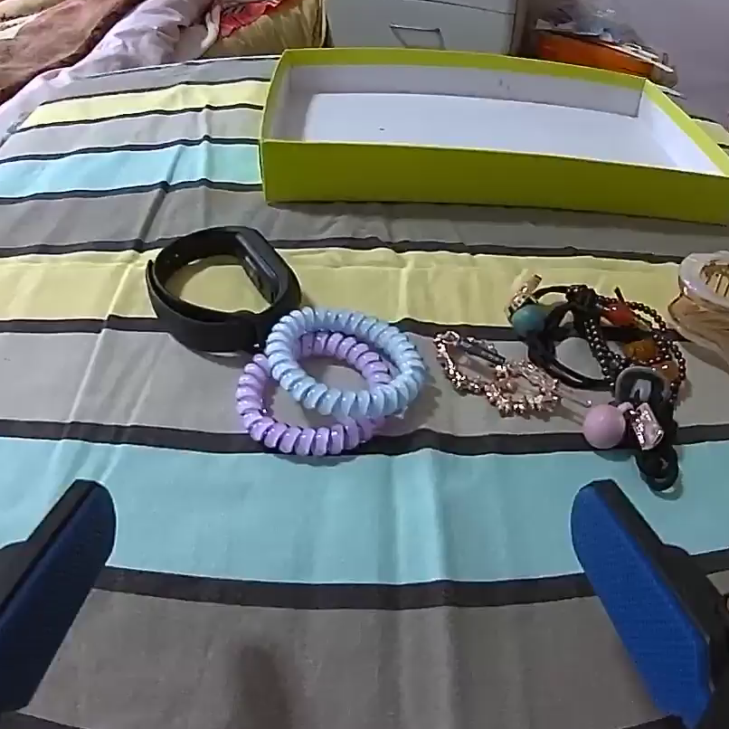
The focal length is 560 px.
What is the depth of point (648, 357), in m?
0.195
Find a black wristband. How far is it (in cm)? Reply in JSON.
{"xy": [203, 328], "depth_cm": 19.8}
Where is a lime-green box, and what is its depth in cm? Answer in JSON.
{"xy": [355, 125], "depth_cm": 33.1}
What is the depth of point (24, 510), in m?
0.156
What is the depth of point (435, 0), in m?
0.936
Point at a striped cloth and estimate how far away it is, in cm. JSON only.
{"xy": [370, 664], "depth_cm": 12.8}
